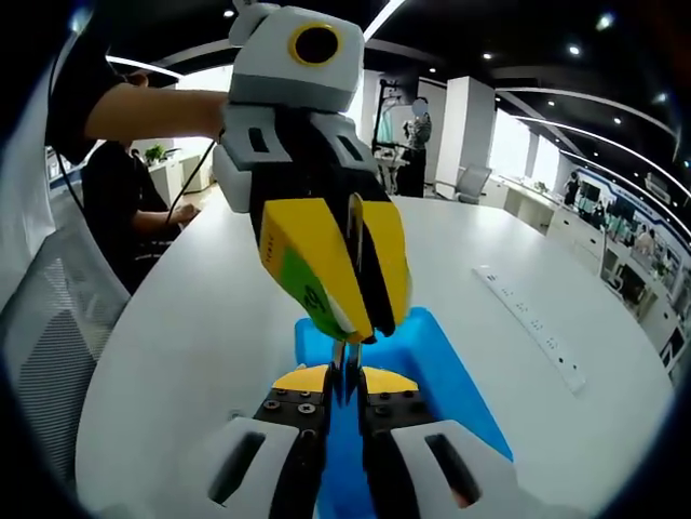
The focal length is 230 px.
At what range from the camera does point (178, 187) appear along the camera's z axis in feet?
8.78

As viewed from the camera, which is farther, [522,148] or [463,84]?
[522,148]

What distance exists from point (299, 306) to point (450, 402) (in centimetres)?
19.5

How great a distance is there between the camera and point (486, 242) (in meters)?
0.49

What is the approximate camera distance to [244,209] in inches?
3.34

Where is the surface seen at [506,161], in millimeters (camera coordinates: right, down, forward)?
(3485, -2236, 3690)

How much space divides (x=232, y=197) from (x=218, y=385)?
175 millimetres

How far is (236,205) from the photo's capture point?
0.08m

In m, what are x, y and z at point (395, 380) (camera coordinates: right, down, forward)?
(0.022, 0.051, 0.090)

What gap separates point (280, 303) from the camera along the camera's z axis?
267 mm

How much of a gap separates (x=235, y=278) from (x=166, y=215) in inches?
25.16

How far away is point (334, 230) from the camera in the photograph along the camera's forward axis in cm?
7.1

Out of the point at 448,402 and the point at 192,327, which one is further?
the point at 192,327

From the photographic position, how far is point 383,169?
2147mm

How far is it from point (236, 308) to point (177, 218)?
2.424 feet

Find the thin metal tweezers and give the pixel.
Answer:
(352, 354)

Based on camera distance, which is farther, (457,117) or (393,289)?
(457,117)

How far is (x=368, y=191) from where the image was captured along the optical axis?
0.296 ft
